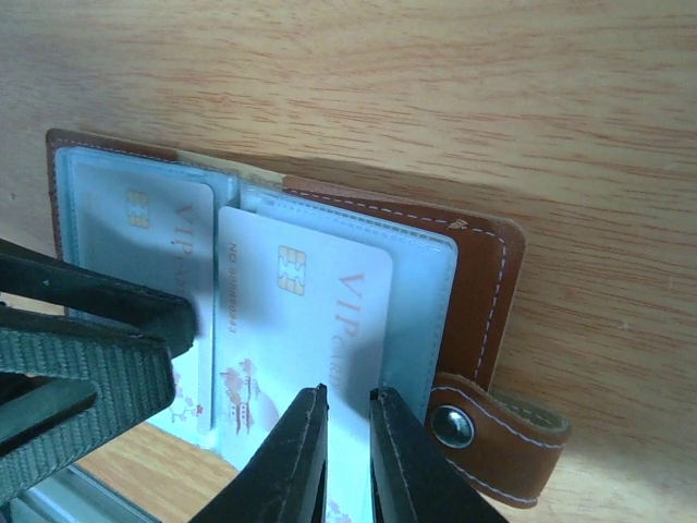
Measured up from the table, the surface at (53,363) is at 5.5 cm.
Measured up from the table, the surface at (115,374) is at 4.6 cm.
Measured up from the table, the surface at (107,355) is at 4.7 cm.
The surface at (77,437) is 5.3 cm above the table.
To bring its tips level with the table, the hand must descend 2.2 cm.
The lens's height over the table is 9.7 cm.
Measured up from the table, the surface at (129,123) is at 0.0 cm.
